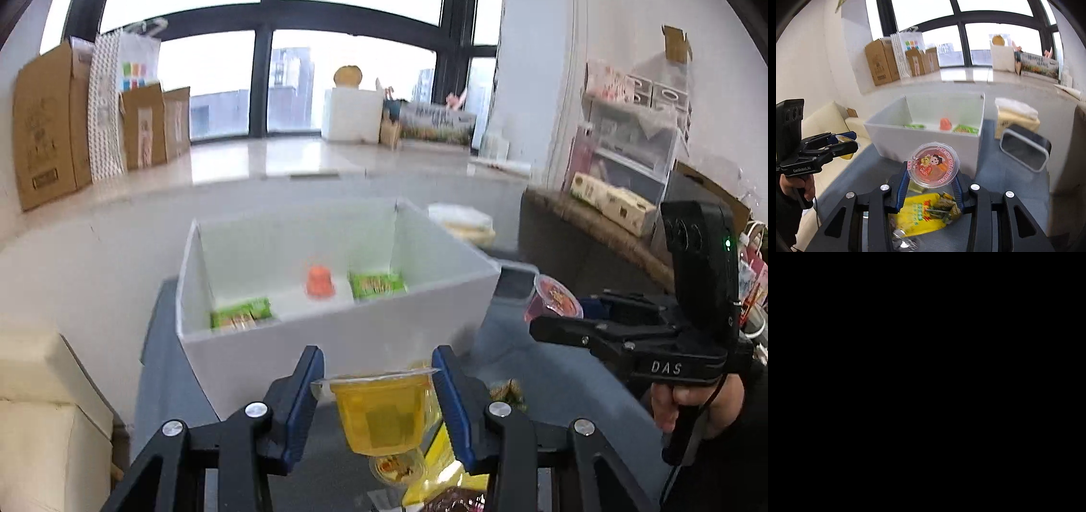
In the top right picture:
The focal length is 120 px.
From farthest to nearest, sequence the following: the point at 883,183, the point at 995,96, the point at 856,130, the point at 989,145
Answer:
the point at 856,130 → the point at 995,96 → the point at 989,145 → the point at 883,183

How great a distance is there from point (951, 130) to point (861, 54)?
0.961 meters

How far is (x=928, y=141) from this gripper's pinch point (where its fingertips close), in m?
0.083

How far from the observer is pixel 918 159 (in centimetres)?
10.9

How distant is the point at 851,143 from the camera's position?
14.6cm

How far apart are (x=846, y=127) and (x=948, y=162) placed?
4.565ft

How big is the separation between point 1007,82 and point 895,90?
0.564 m

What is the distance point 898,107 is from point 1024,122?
399 mm

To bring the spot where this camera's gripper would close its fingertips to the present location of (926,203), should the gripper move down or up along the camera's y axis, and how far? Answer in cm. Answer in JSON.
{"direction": "down", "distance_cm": 8.7}

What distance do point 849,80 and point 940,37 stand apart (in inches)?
34.54

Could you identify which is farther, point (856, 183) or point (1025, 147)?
point (856, 183)

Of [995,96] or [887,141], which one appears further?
[995,96]

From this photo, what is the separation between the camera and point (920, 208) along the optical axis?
17.7 centimetres

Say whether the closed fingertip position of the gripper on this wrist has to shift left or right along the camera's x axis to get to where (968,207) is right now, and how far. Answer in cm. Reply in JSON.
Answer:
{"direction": "right", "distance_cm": 2.5}

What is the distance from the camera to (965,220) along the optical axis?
0.529 ft

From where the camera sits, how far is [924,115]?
0.434 meters

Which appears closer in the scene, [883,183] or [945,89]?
[883,183]

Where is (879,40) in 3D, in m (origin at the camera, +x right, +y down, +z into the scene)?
(-0.361, -0.682, 0.615)

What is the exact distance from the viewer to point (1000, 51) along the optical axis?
1.684 ft

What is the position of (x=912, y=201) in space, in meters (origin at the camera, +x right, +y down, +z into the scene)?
(-0.032, 0.128, 0.202)

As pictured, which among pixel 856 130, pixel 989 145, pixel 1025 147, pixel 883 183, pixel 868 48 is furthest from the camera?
pixel 856 130

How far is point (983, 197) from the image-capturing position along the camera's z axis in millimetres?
64

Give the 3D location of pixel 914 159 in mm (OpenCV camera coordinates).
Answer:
(-14, 24, 110)

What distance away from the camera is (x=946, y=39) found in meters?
0.784

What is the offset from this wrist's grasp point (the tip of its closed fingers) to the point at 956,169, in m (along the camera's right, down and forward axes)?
(0.022, -0.006, -0.033)

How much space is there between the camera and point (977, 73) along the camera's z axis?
0.553m

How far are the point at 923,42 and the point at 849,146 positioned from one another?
1.091 metres
